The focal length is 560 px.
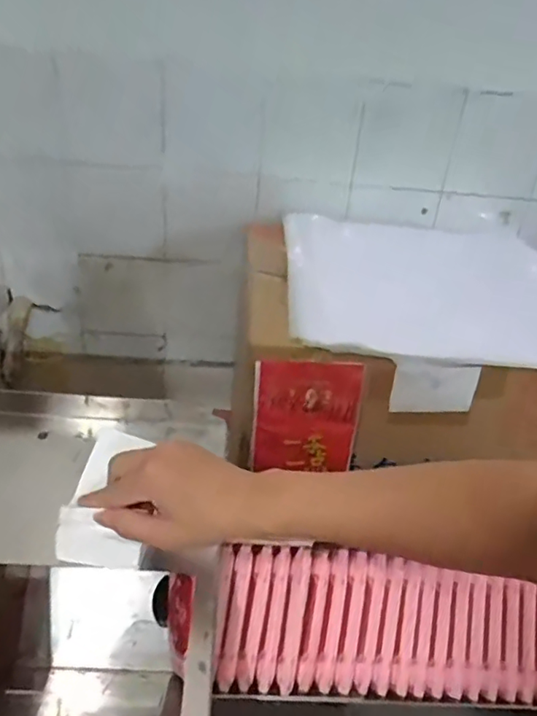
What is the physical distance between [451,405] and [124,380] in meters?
0.658

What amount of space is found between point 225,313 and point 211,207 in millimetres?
193

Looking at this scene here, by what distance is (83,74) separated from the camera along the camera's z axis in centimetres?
81.2

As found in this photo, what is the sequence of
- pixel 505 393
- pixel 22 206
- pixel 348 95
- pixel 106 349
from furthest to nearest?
pixel 106 349
pixel 22 206
pixel 348 95
pixel 505 393

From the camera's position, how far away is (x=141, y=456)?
43.1cm

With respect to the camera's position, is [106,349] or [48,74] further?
[106,349]

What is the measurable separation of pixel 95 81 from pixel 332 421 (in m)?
0.604

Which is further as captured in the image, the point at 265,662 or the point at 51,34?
the point at 51,34

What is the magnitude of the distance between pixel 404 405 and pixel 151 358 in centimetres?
56.1

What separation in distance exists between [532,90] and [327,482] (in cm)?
71.6

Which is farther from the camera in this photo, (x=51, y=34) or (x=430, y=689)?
(x=51, y=34)

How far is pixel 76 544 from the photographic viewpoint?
0.435m

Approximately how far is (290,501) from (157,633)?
0.263 m

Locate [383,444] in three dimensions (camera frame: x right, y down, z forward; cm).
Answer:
(14.7, 11.1, 71.1)

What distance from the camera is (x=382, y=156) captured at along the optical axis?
2.959ft

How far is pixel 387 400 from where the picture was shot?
668 millimetres

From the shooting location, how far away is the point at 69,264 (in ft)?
3.278

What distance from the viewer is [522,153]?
101.1 centimetres

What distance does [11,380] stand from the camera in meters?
1.039

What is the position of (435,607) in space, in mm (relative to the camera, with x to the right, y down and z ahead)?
(156, 233, 518)

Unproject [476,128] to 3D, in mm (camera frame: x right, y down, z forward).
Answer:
(352, -389, 944)

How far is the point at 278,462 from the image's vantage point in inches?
26.94

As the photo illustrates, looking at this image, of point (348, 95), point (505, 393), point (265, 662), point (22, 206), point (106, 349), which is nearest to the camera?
point (265, 662)
